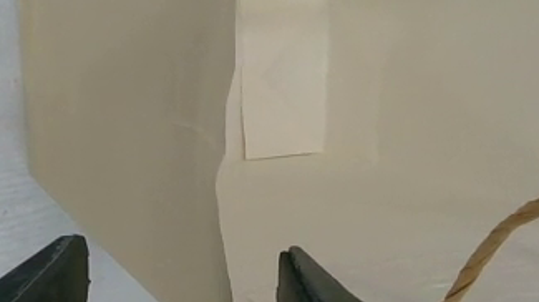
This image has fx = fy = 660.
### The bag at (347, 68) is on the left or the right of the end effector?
right

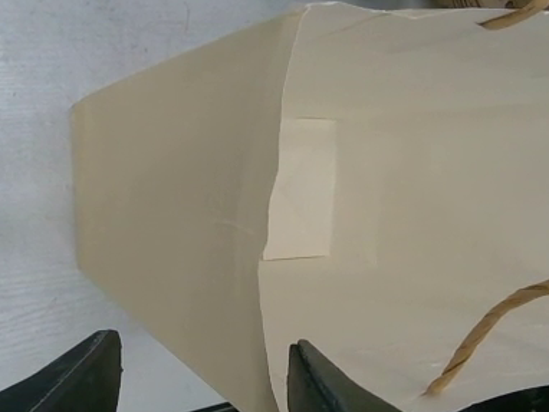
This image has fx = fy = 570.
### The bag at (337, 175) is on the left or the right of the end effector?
right

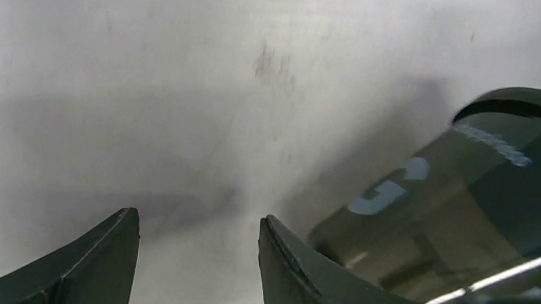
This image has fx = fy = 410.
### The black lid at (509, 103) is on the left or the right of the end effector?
right

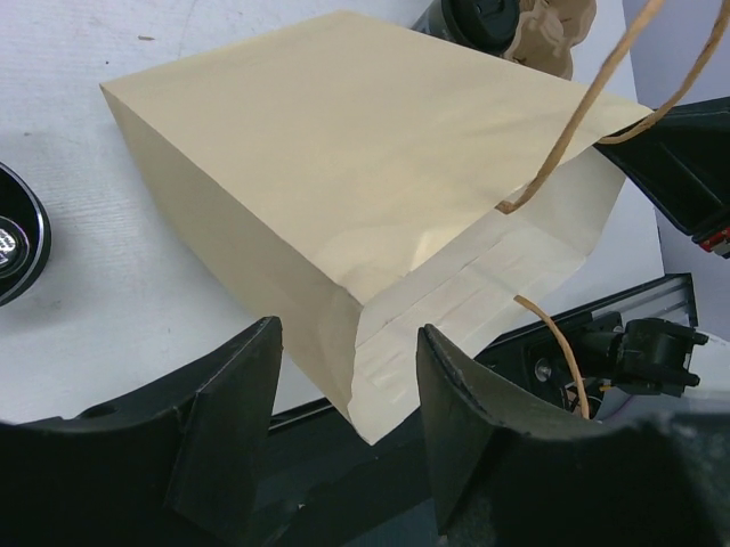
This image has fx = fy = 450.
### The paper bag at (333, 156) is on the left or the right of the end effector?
left

